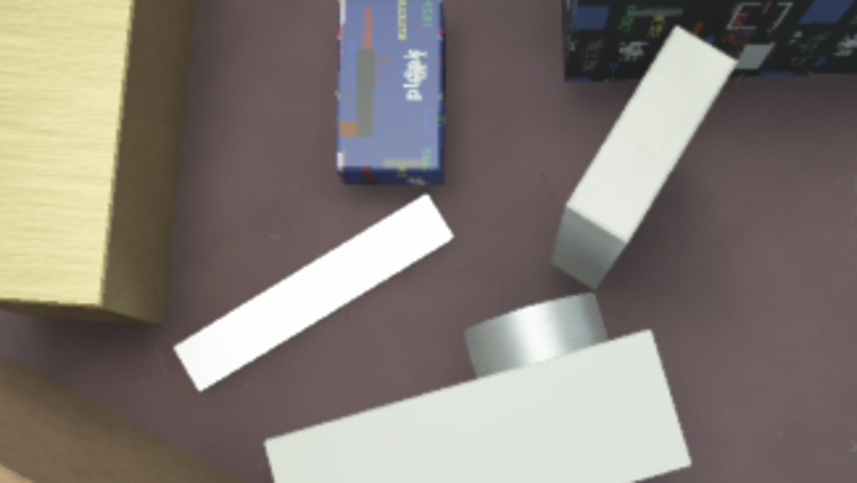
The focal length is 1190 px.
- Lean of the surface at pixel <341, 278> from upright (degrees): 90
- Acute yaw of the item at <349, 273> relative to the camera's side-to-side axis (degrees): 31
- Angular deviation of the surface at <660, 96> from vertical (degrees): 90
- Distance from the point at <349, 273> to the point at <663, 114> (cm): 12.5
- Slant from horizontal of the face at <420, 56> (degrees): 0
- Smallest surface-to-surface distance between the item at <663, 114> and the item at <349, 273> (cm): 3.0
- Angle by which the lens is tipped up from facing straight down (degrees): 9
